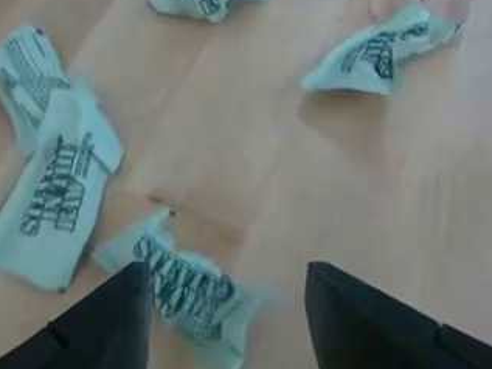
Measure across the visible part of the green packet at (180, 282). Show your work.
Real size ~ 4.6 cm
Edges: (125, 229), (246, 345)
Apparent size = sqrt((246 - 125)**2 + (345 - 229)**2) = 168 px
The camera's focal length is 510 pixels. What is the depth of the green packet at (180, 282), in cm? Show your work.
Depth = focal length * real size / apparent size = 510 * 4.6 / 168 = 14.0 cm
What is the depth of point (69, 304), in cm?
14.5
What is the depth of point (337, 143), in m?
0.161
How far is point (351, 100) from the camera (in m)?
0.169
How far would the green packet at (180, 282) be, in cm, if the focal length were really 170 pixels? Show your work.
Depth = focal length * real size / apparent size = 170 * 4.6 / 168 = 4.7 cm
